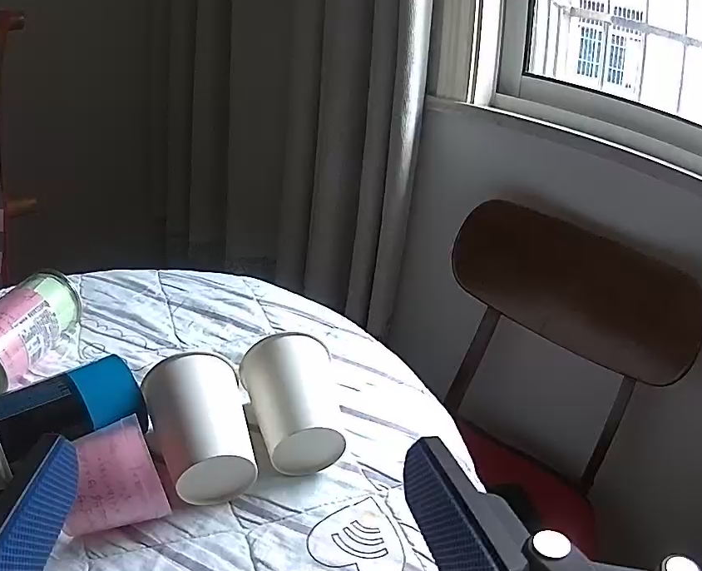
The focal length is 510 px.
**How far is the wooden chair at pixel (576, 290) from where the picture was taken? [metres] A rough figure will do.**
Approx. 0.73 metres

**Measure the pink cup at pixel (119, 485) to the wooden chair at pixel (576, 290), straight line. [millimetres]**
Approx. 687 millimetres

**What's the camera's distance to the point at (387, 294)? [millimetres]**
Approx. 992 millimetres

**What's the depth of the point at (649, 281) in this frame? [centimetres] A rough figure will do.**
Approx. 67 centimetres

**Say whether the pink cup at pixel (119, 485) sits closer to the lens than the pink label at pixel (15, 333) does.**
Yes

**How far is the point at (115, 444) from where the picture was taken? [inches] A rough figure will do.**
Approx. 10 inches

